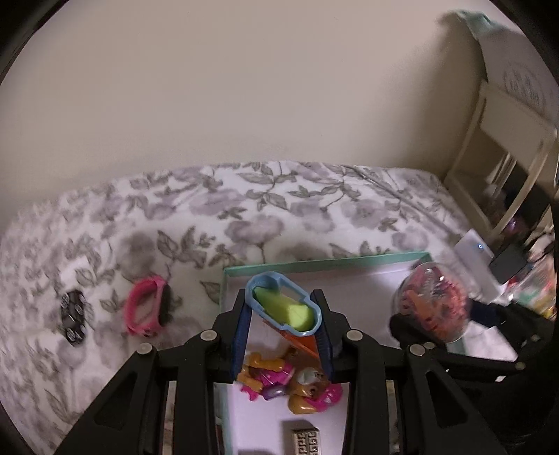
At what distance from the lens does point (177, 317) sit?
0.189 metres

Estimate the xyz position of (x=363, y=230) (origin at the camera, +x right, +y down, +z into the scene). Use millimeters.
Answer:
(113, -13, 269)

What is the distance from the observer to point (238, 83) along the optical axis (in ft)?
0.886

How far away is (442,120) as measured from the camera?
0.316 meters

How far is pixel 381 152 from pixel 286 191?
0.239 m

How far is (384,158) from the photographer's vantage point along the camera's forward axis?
1.277 feet

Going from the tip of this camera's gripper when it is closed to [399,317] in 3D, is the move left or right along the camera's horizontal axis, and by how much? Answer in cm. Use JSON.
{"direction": "right", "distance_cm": 8.6}

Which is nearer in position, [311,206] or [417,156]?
[311,206]

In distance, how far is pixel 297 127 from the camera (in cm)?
33.7

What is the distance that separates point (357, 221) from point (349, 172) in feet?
0.394

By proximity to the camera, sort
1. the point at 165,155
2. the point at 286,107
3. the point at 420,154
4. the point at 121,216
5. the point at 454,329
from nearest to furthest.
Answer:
the point at 454,329 < the point at 121,216 < the point at 286,107 < the point at 165,155 < the point at 420,154

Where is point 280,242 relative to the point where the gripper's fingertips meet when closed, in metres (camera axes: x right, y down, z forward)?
(0.002, -0.033, 0.121)

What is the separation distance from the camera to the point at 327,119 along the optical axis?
1.077 ft

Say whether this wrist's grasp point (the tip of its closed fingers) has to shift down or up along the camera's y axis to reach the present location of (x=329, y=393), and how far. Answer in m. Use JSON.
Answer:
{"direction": "down", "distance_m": 0.072}

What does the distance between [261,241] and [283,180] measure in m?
0.124

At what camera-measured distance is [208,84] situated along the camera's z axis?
26.3 cm

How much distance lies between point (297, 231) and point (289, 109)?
0.214 m

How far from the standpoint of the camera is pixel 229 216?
275 mm

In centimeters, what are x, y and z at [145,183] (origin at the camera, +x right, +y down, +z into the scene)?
(-23.8, -10.2, 32.1)

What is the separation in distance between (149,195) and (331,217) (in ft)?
0.944

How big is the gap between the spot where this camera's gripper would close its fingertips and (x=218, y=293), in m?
0.101

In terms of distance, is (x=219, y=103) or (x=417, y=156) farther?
(x=417, y=156)

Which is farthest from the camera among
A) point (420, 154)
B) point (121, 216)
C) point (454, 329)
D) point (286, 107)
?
point (420, 154)

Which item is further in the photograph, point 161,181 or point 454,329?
point 161,181

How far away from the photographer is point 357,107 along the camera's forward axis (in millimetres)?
312

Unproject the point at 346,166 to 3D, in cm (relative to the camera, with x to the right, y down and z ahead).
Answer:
(12.4, -13.6, 36.5)

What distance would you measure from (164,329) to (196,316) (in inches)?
1.49
